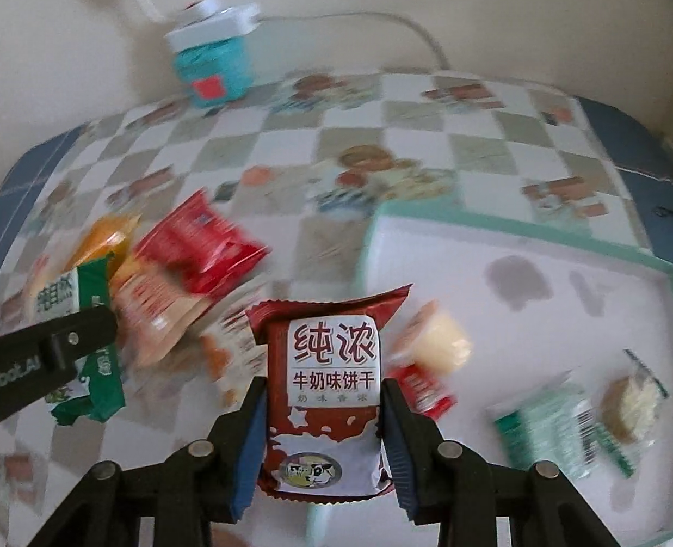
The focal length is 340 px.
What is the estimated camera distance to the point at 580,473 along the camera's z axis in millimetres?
129

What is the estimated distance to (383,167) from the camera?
291 mm

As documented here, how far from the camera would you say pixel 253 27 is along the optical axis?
307 mm

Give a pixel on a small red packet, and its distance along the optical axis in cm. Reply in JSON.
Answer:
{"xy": [424, 388], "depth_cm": 17.6}

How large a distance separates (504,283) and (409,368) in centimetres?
10.1

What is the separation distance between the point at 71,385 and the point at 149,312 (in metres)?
0.091

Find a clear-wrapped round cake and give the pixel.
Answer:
(631,404)

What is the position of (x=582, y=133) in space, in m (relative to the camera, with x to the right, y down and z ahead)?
(0.313, -0.184, 0.314)

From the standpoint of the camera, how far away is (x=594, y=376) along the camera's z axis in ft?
0.584

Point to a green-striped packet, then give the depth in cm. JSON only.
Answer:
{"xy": [560, 426], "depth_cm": 14.3}

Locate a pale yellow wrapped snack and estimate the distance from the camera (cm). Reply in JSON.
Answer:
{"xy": [440, 344], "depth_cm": 17.4}

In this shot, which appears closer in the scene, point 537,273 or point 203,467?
point 203,467

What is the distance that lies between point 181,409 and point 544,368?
9.78 inches

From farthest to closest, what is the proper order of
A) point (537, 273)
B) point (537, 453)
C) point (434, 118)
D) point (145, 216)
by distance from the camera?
1. point (434, 118)
2. point (145, 216)
3. point (537, 273)
4. point (537, 453)

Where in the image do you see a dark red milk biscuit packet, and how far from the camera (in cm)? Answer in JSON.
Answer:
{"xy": [325, 393], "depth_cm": 10.5}

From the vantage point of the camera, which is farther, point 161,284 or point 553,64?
point 553,64

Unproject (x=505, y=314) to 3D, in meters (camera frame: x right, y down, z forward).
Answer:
(0.117, 0.027, 0.210)

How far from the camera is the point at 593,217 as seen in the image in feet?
0.815

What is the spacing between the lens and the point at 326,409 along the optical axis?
10.3cm

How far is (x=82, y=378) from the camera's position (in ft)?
0.350

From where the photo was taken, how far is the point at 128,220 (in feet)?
0.818

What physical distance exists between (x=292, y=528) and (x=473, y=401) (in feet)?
0.441
